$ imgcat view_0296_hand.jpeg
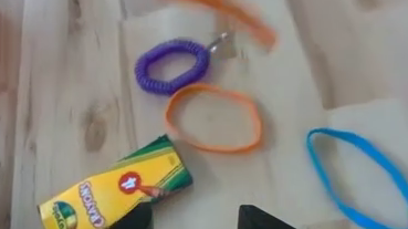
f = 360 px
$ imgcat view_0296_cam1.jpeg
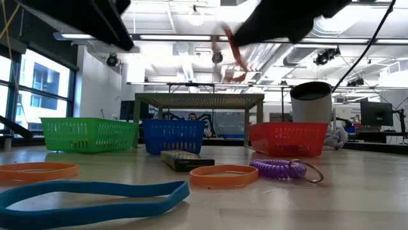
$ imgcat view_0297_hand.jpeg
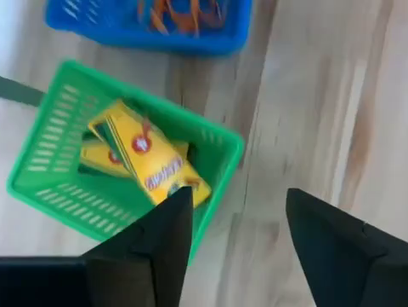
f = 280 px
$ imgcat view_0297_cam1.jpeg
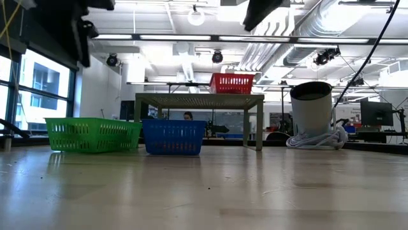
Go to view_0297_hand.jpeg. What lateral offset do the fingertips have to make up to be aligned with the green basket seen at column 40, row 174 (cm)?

left: 15.6 cm

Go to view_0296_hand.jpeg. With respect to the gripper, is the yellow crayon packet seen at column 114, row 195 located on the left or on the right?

left

